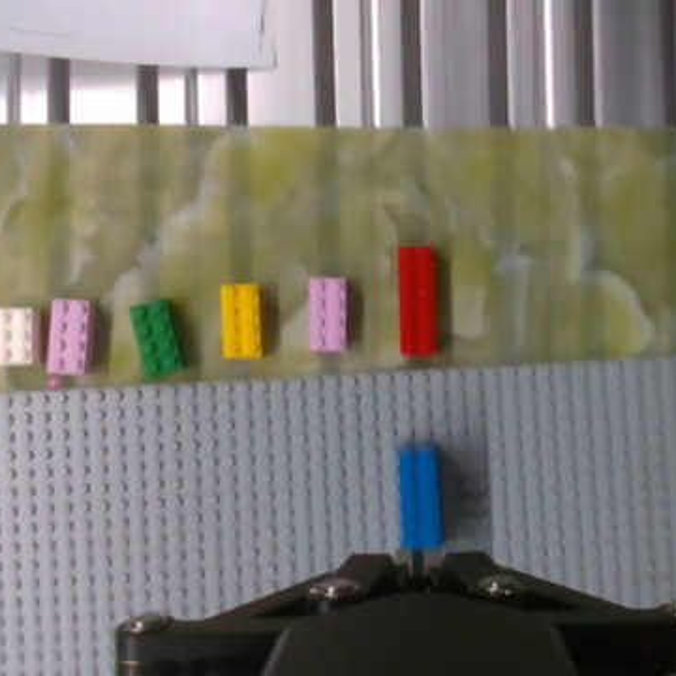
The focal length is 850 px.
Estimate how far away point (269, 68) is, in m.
0.383
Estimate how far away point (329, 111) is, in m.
0.384
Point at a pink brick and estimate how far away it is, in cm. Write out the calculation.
Location: (327, 288)
Edges: (327, 278), (327, 352)
Span in pixels = 352 − 278 = 74 px
Real span ≈ 3.2 cm
Distance = focal length × real span ÷ span in pixels = 850 × 3.2 ÷ 74 = 36.8 cm
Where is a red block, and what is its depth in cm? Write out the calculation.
Location: (415, 256)
Edges: (416, 248), (419, 355)
Span in pixels = √((419 − 416)² + (355 − 248)²) = 107 px
Real span ≈ 4.7 cm
Distance = focal length × real span ÷ span in pixels = 850 × 4.7 ÷ 107 = 37.3 cm
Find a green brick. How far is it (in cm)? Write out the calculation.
Location: (153, 312)
Edges: (148, 303), (164, 374)
Span in pixels = √((164 − 148)² + (374 − 303)²) = 73 px
Real span ≈ 3.2 cm
Distance = focal length × real span ÷ span in pixels = 850 × 3.2 ÷ 73 = 37.3 cm
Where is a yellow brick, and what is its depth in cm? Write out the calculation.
Location: (239, 297)
Edges: (241, 284), (241, 357)
Span in pixels = 357 − 284 = 73 px
Real span ≈ 3.2 cm
Distance = focal length × real span ÷ span in pixels = 850 × 3.2 ÷ 73 = 37.3 cm
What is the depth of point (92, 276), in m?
0.377
